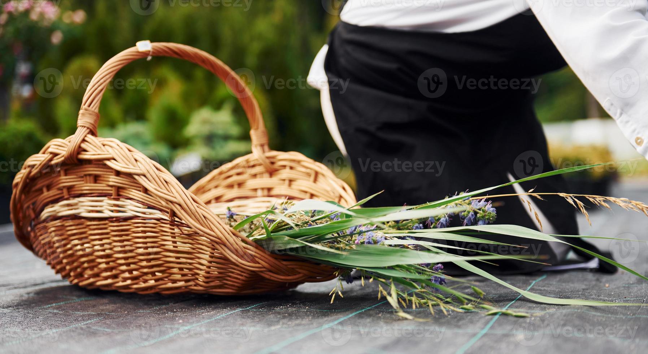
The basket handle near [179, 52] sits 109.9 centimetres from the camera.
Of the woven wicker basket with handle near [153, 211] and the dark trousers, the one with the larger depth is the dark trousers.
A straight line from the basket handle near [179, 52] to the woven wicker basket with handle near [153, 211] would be 31.8 centimetres long.
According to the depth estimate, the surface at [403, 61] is 110.5 centimetres from the camera.
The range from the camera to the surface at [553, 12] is 92.7 centimetres.
